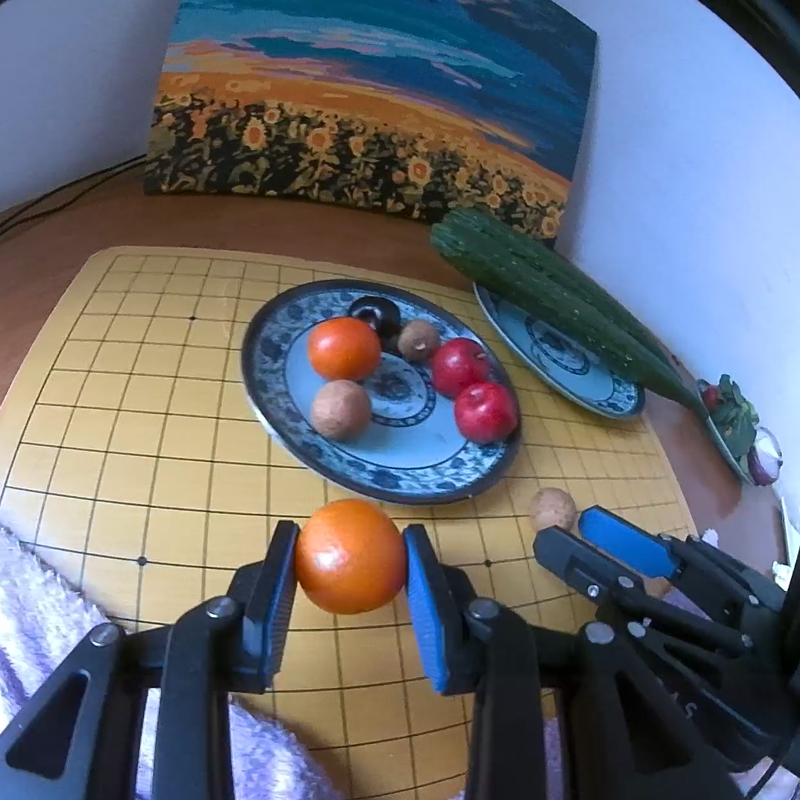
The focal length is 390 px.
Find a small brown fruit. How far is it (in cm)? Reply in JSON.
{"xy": [340, 410], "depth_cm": 15.6}
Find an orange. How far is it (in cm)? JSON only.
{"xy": [350, 551], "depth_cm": 10.2}
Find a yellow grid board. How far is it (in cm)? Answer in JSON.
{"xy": [127, 459], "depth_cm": 14.4}
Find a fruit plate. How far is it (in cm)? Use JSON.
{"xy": [411, 456], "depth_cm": 17.8}
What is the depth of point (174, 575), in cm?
12.4
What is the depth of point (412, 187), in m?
0.35
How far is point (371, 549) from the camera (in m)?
0.10
